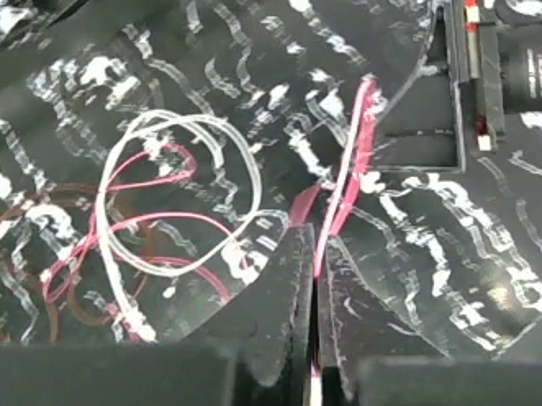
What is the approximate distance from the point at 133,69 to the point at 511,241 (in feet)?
1.176

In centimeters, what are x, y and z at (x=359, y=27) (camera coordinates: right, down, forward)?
(8.3, -16.5, 58.5)

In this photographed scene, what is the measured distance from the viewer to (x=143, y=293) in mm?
496

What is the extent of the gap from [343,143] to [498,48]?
201 mm

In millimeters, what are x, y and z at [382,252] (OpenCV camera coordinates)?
(93, 41, 529)

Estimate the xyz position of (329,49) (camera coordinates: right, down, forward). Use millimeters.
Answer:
(54, -140, 574)

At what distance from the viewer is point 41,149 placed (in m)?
0.514

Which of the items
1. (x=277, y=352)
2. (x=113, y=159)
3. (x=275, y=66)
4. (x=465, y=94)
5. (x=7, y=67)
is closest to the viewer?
(x=277, y=352)

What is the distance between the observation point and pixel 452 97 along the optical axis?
356 millimetres

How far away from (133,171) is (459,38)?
0.936 ft

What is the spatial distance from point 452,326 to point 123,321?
0.260 m

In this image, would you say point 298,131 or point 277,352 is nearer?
point 277,352

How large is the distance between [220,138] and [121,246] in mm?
117

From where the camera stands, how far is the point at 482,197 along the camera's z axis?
556 mm

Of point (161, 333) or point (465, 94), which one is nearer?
point (465, 94)

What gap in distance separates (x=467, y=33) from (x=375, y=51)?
0.795 feet

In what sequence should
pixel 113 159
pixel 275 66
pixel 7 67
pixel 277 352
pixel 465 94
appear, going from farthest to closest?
pixel 275 66 > pixel 113 159 > pixel 7 67 > pixel 465 94 > pixel 277 352

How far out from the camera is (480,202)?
1.821 ft

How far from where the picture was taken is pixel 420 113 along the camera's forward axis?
1.214 ft

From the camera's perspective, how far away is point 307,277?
109 millimetres

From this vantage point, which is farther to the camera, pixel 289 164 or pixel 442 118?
pixel 289 164

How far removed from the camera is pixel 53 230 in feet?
1.637

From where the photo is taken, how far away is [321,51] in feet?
1.877
